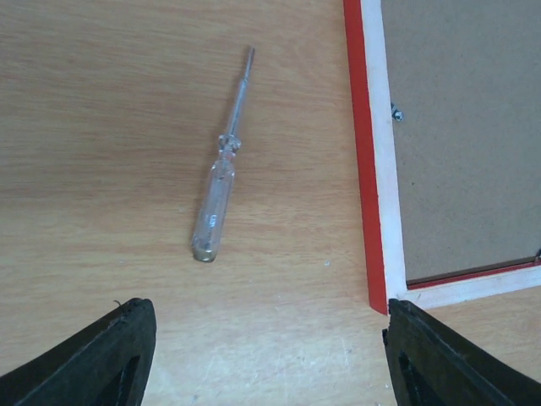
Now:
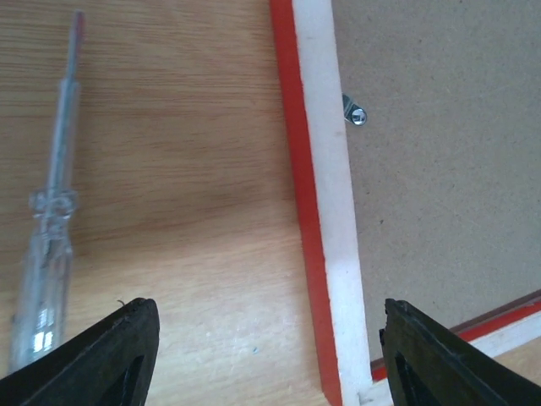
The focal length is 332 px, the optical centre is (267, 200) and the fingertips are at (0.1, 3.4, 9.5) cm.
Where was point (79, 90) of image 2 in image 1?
[248, 87]
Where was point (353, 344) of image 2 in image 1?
[395, 258]
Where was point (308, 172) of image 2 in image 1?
[368, 143]
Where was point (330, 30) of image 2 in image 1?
[385, 65]
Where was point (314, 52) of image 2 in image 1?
[375, 75]
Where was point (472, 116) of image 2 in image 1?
[472, 124]
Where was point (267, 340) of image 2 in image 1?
[335, 257]
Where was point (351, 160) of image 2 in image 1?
[394, 140]
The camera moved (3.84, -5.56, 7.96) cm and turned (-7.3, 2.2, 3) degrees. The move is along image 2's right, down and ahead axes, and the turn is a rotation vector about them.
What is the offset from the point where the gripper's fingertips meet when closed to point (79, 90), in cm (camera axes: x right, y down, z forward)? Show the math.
In image 1: (248, 87)
Lens distortion: small
Corrected for the turn = (248, 87) rotated by (7.3, -2.2, -3) degrees = (226, 39)
Disparity in x = 226 - 79 = 147 px
Pixels from centre = 226 - 267 = -41 px
Depth = (focal length * move right - pixels from centre * move ahead) / disparity = (332 * 3.84 - (-41) * 7.96) / 147 = (1274.88 - (-326.36)) / 147 = 1601.24 / 147 = 10.9 cm
Right of the camera = (x - centre x) * depth / focal length = (79 - 267) * 10.9 / 332 = -6.2 cm
Down from the camera = (y - centre y) * depth / focal length = (90 - 200) * 10.9 / 332 = -3.6 cm
Offset = (right, down, depth) - fingertips = (-6.2, -3.6, 10.9) - (0.1, 3.4, 9.5) = (-6.3, -7.0, 1.4) cm
Between the fingers? no
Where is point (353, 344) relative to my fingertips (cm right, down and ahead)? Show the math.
In image 1: (395, 258)
Lens distortion: small
Corrected for the turn = (395, 258) rotated by (7.3, -2.2, -3) degrees = (381, 208)
Disparity in y = 208 - 344 = -136 px
Pixels from centre = 208 - 200 = 8 px
Depth = (focal length * move down - pixels from centre * move ahead) / disparity = (332 * (-5.56) - 8 * 7.96) / (-136) = (-1845.92 - 63.68) / (-136) = -1909.6 / (-136) = 14.0 cm
Right of the camera = (x - centre x) * depth / focal length = (353 - 267) * 14.0 / 332 = 3.6 cm
Down from the camera = (y - centre y) * depth / focal length = (344 - 200) * 14.0 / 332 = 6.1 cm
Offset = (right, down, depth) - fingertips = (3.6, 6.1, 14.0) - (0.1, 3.4, 9.5) = (3.5, 2.7, 4.5) cm
Between the fingers? no
